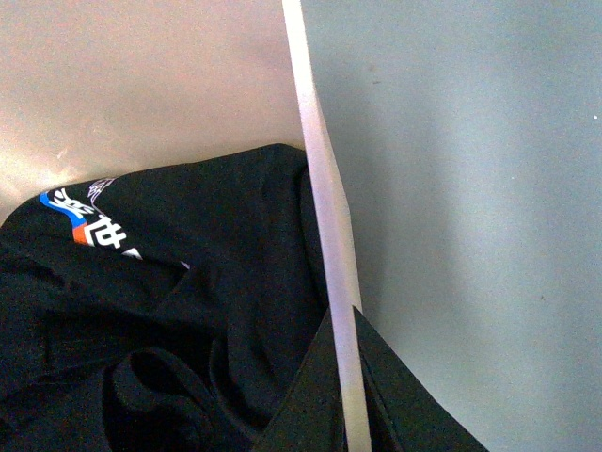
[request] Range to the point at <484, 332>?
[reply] ~28.2 centimetres
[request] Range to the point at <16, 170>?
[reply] ~26.5 centimetres
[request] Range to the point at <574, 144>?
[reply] ~28.8 centimetres
